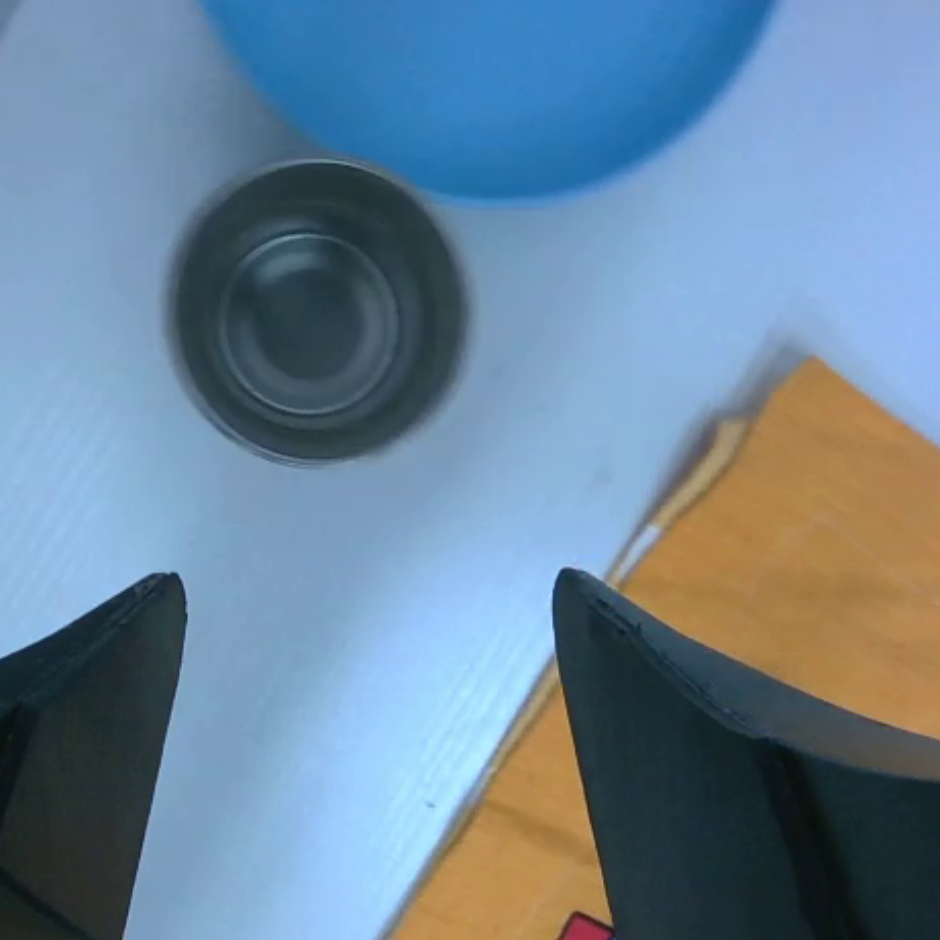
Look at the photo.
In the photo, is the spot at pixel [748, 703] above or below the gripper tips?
below
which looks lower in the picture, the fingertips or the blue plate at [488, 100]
the fingertips
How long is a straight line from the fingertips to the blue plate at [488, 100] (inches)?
7.8 inches
